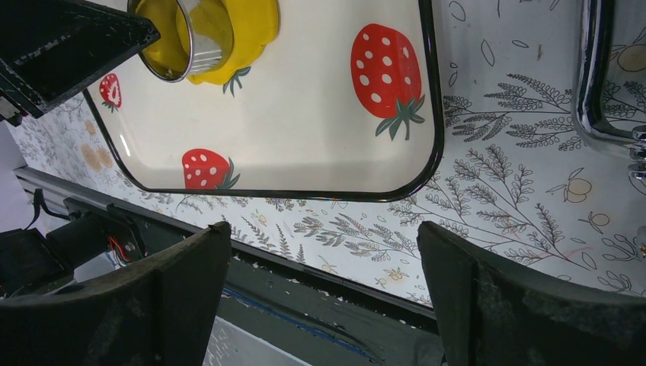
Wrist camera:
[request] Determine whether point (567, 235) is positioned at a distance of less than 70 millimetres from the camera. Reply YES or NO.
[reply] NO
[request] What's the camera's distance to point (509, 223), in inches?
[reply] 7 inches from the camera.
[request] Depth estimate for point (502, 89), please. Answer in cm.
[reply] Somewhere near 16 centimetres.
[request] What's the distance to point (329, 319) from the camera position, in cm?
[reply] 32 centimetres, roughly.
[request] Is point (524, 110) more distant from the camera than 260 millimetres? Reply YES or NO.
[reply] NO
